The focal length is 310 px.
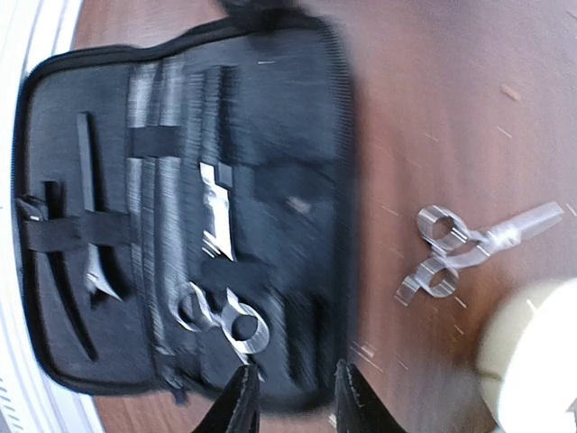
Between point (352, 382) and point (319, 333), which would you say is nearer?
point (352, 382)

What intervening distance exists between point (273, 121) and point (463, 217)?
5.57 inches

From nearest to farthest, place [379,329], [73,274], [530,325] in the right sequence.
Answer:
[530,325], [73,274], [379,329]

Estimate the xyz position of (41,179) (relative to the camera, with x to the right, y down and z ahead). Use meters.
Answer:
(-0.160, -0.023, 0.147)

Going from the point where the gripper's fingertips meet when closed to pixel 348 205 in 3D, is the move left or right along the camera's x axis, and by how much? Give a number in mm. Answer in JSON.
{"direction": "right", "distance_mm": 29}

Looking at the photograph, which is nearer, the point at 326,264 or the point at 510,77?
the point at 326,264

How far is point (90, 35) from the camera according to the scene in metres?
0.156

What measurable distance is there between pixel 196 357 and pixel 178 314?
31 mm

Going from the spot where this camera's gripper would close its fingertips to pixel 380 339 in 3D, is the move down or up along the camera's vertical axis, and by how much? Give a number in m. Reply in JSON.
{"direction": "down", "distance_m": 0.029}

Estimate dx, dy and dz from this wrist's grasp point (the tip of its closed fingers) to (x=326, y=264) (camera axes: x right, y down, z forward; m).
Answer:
(0.017, -0.027, 0.074)

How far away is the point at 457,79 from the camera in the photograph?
0.605 feet

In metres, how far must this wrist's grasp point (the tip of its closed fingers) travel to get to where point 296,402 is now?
0.101

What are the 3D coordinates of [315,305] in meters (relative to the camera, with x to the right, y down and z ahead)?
(0.012, 0.051, 0.166)

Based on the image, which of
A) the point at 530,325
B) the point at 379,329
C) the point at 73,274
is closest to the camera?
the point at 530,325

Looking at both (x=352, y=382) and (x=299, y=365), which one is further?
(x=299, y=365)

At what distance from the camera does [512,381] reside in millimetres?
128

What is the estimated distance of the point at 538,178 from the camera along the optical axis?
0.196 metres

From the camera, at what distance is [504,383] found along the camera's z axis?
5.06 inches

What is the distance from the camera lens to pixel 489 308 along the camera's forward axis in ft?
0.642

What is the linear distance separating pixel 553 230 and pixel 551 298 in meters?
0.110

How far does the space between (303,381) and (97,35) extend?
0.268 m

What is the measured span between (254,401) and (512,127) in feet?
0.816

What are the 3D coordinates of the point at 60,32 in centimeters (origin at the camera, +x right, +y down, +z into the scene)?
(-17.2, -13.5, 15.3)

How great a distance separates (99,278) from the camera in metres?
0.150

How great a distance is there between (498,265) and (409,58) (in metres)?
0.165

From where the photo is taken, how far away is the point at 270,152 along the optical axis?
0.163 meters

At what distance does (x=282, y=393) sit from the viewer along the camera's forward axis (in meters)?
0.168
